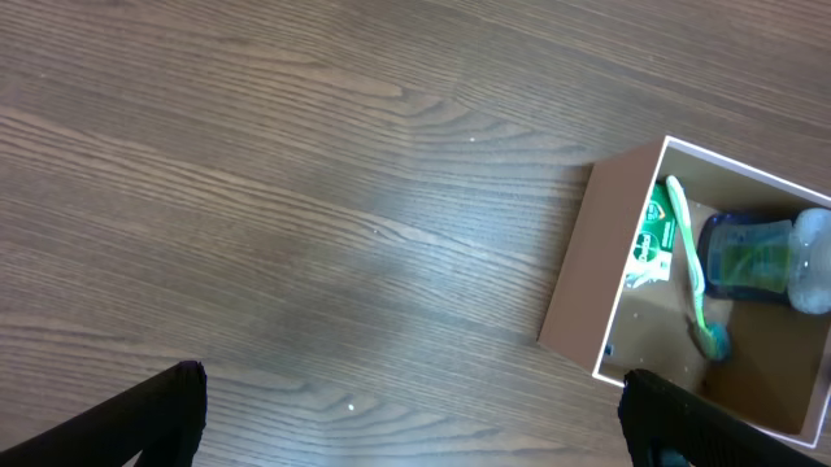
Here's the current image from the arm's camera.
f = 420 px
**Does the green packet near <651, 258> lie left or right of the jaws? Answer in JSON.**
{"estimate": "right"}

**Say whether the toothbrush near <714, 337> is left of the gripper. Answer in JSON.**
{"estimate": false}

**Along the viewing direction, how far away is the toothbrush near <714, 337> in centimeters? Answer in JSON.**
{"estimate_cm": 39.8}

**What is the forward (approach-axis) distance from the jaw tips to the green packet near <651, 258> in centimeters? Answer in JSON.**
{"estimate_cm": 26.3}

